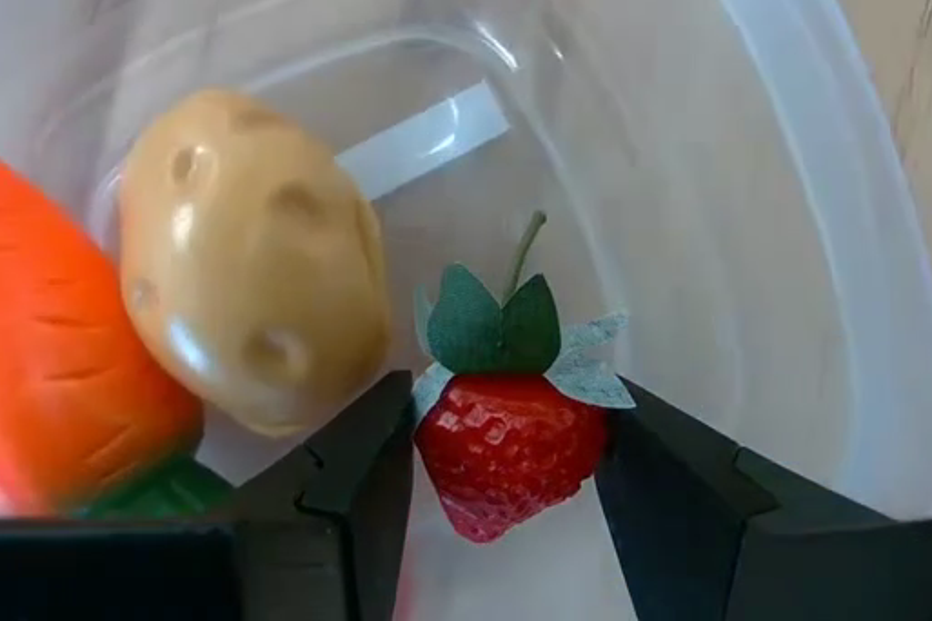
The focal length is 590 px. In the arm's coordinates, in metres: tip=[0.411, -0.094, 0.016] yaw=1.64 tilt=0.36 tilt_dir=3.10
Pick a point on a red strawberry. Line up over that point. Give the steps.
Red strawberry: at (513, 438)
Spot straight below the gripper: (513, 402)
Gap right in the image: about -0.003 m
Gap up in the image: about -0.002 m
Image right, in the arm's axes = (cos(yaw), sin(yaw)) = (cos(1.64), sin(1.64)) = (-0.069, 0.998)
Image up, in the arm's axes = (-sin(yaw), cos(yaw)) = (-0.998, -0.069)
Move = gap right * image right + gap up * image up = -0.003 * (-0.069, 0.998) + (-0.002) * (-0.998, -0.069) = (0.002, -0.003) m
Goal = tip + move = (0.411, -0.094) + (0.002, -0.003) = (0.413, -0.097) m
Length of the move = sqrt(0.002^2 + (-0.003)^2) = 0.004 m
Lined up to begin with (within 0.02 m)? 0.004 < 0.02, so yes
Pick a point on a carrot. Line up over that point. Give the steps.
Carrot: at (60, 414)
Spot straight below the gripper: (513, 402)
Gap right in the image: about -0.072 m
Gap up in the image: about 0.001 m
Image right, in the arm's axes = (cos(yaw), sin(yaw)) = (cos(1.64), sin(1.64)) = (-0.069, 0.998)
Image up, in the arm's axes = (-sin(yaw), cos(yaw)) = (-0.998, -0.069)
Move = gap right * image right + gap up * image up = -0.072 * (-0.069, 0.998) + 0.001 * (-0.998, -0.069) = (0.004, -0.072) m
Goal = tip + move = (0.411, -0.094) + (0.004, -0.072) = (0.415, -0.166) m
Length of the move = sqrt(0.004^2 + (-0.072)^2) = 0.072 m
Lined up to begin with (within 0.02 m)? 0.072 >= 0.02, so no
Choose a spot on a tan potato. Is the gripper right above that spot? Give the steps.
Tan potato: at (255, 260)
Spot straight below the gripper: (513, 402)
Gap right in the image: about -0.041 m
Gap up in the image: about 0.024 m
Image right, in the arm's axes = (cos(yaw), sin(yaw)) = (cos(1.64), sin(1.64)) = (-0.069, 0.998)
Image up, in the arm's axes = (-sin(yaw), cos(yaw)) = (-0.998, -0.069)
Move = gap right * image right + gap up * image up = -0.041 * (-0.069, 0.998) + 0.024 * (-0.998, -0.069) = (-0.021, -0.043) m
Goal = tip + move = (0.411, -0.094) + (-0.021, -0.043) = (0.390, -0.137) m
Length of the move = sqrt((-0.021)^2 + (-0.043)^2) = 0.048 m
Lined up (within 0.02 m)? 0.048 >= 0.02, so no
